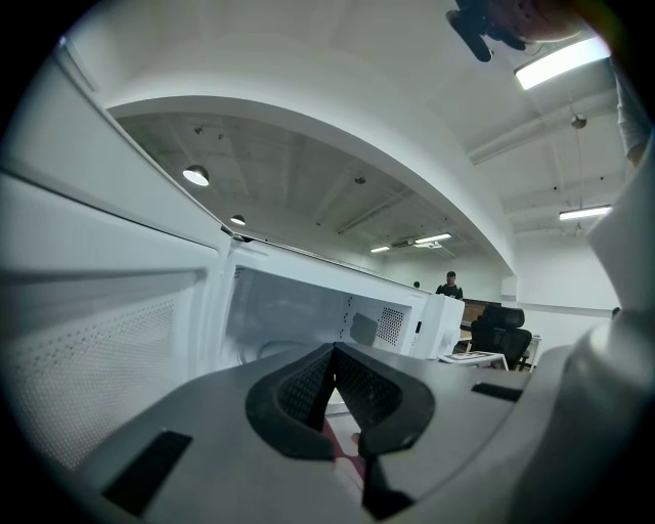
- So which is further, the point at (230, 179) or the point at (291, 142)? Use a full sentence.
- Out of the point at (230, 179) and the point at (291, 142), the one further from the camera is the point at (230, 179).
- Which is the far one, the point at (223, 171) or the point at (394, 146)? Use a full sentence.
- Out of the point at (223, 171) and the point at (394, 146), the one further from the camera is the point at (223, 171).
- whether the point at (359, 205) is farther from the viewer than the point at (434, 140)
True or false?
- True
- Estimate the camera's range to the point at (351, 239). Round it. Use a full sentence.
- The range from the camera to the point at (351, 239) is 6.3 metres.
